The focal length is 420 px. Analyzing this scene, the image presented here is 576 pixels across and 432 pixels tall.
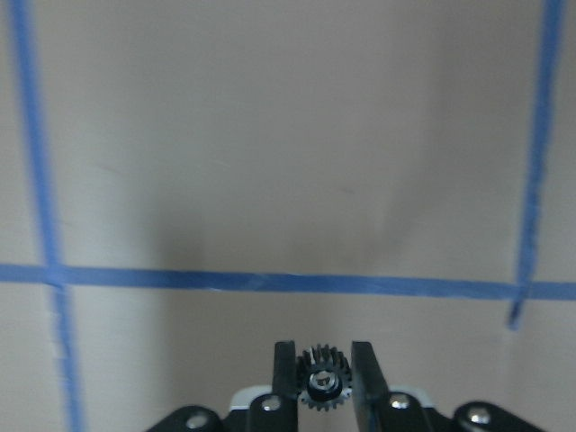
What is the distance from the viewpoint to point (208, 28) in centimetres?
18.2

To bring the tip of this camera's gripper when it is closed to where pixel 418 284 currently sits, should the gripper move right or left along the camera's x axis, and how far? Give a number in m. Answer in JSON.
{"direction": "right", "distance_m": 0.050}

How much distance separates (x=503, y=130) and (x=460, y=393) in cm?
13.2

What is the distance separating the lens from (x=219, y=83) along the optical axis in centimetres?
18.7

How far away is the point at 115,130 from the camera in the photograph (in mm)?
190

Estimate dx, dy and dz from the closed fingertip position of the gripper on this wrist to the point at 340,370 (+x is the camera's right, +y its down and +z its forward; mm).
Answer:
(7, 0, -3)

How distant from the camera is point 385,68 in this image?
7.31 inches

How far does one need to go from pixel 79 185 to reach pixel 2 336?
0.284 feet

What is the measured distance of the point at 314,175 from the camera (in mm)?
194

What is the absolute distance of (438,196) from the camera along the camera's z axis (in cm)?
19.6

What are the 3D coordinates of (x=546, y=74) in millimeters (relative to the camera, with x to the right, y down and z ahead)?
(116, -65, 188)

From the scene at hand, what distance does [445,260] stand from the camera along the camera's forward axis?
201 mm

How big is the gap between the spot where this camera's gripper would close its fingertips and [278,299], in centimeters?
5.0

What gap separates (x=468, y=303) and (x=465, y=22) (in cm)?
13.0

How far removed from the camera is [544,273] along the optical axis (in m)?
0.203

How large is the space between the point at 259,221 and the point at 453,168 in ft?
0.307

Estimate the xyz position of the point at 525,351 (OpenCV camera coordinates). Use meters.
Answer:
(0.118, 0.067, 0.209)

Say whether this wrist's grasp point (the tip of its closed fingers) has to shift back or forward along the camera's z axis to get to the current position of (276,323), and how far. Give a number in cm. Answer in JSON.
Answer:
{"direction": "forward", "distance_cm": 4.5}

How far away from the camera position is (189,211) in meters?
0.197

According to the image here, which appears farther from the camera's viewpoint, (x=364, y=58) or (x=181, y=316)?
(x=181, y=316)

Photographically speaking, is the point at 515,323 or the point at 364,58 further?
the point at 515,323

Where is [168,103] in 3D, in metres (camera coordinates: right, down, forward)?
(-0.055, -0.052, 0.188)

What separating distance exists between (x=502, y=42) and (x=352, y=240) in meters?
0.111

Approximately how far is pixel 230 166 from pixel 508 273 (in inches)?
5.63
